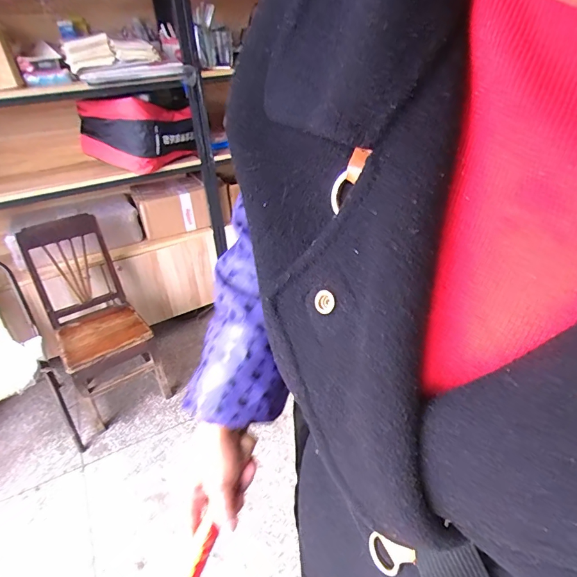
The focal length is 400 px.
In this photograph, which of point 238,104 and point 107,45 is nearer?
point 238,104

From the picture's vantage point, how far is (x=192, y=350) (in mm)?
1771

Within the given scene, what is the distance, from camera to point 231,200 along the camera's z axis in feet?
5.989

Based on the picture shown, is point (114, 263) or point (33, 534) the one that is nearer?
point (33, 534)

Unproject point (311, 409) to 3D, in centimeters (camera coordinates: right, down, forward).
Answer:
(1.1, 5.8, 19.1)

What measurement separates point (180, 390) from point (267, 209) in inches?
58.97

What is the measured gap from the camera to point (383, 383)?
151 mm

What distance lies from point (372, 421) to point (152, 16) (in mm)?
1987

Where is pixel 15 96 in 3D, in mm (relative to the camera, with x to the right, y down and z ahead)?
(-1058, -743, 1534)

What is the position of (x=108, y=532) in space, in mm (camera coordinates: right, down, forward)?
(-523, 707, 1148)

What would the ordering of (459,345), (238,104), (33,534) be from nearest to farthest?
1. (459,345)
2. (238,104)
3. (33,534)

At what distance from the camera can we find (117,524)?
1.163 meters

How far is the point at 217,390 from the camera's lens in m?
0.368

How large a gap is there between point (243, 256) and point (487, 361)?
27.0cm

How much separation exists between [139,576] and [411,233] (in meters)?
1.273

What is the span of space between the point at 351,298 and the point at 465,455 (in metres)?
0.076

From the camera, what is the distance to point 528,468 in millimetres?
124

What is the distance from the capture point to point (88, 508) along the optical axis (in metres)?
1.223

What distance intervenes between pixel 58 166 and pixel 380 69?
188.3cm

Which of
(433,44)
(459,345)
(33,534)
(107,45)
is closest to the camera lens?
(433,44)

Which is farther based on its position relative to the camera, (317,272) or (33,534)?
(33,534)

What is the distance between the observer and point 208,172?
1647 mm

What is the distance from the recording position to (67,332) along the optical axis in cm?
145.0
